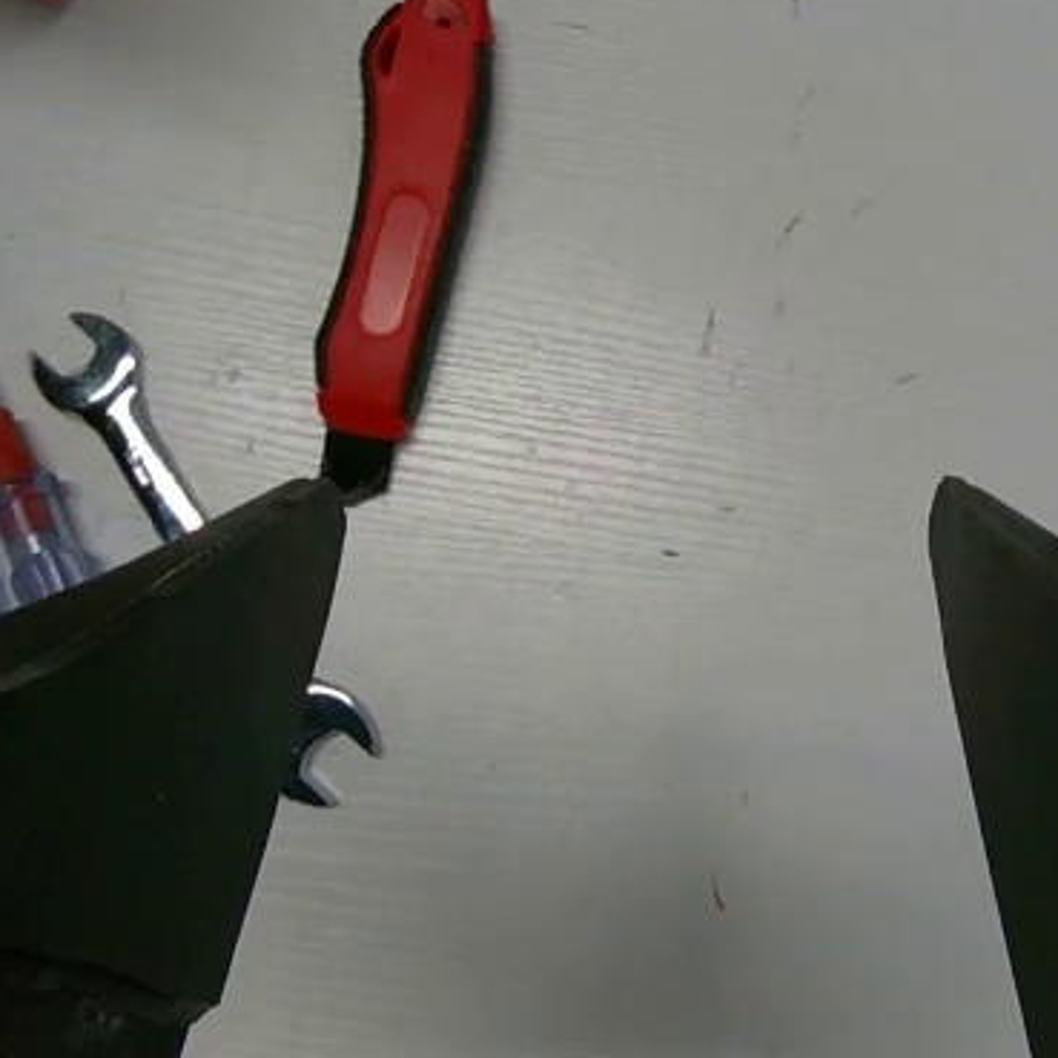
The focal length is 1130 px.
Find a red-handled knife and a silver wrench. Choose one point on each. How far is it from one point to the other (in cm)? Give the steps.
Red-handled knife: pixel (428, 53), depth ≈ 33.6 cm
Silver wrench: pixel (101, 391), depth ≈ 32.6 cm
Offset across the image ≈ 13.8 cm
Depth offset = 33.6 − 32.6 = 1.0 cm
Straight-line distance = √(offset across the image² + depth offset²) = √(13.8² + 1.0²) = 13.8 cm
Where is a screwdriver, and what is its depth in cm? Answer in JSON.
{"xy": [21, 500], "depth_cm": 31.1}
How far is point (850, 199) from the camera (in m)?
0.362
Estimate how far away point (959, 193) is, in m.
0.367
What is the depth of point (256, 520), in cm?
12.8
